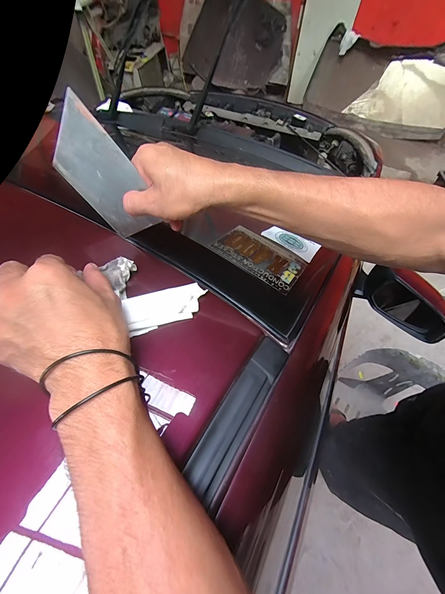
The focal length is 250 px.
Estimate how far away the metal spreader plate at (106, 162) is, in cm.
29.5
